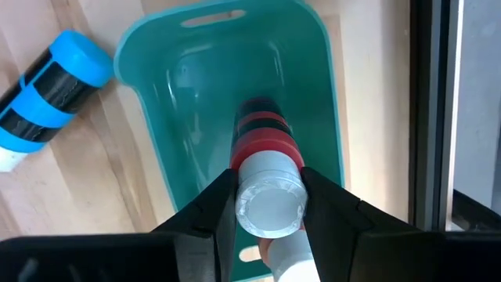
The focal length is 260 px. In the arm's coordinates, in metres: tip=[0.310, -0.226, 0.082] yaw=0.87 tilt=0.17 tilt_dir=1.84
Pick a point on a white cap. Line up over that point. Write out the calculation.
White cap: at (272, 195)
Where the gripper would land: (273, 182)
Error right in the image ≈ -0.005 m
Error up in the image ≈ 0.003 m
Image right, in the arm's axes = (cos(yaw), sin(yaw)) = (cos(0.87), sin(0.87)) = (0.645, 0.764)
Image up, in the arm's axes = (-sin(yaw), cos(yaw)) = (-0.764, 0.645)
Move = error right · image right + error up · image up = -0.005 · (0.645, 0.764) + 0.003 · (-0.764, 0.645) = (-0.006, -0.002) m
Target = tip + move = (0.310, -0.226) + (-0.006, -0.002) = (0.304, -0.228) m
Length of the move = √((-0.006)² + (-0.002)²) = 0.006 m
Already lined up (within 0.02 m)? 0.006 < 0.02, so yes
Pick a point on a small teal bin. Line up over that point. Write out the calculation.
Small teal bin: at (197, 65)
Where the gripper would land: (273, 182)
Error right in the image ≈ -0.039 m
Error up in the image ≈ 0.054 m
Image right, in the arm's axes = (cos(yaw), sin(yaw)) = (cos(0.87), sin(0.87)) = (0.645, 0.764)
Image up, in the arm's axes = (-sin(yaw), cos(yaw)) = (-0.764, 0.645)
Move = error right · image right + error up · image up = -0.039 · (0.645, 0.764) + 0.054 · (-0.764, 0.645) = (-0.066, 0.005) m
Target = tip + move = (0.310, -0.226) + (-0.066, 0.005) = (0.244, -0.221) m
Length of the move = √((-0.066)² + 0.005²) = 0.066 m
Already lined up (within 0.02 m)? 0.066 ≥ 0.02, so no
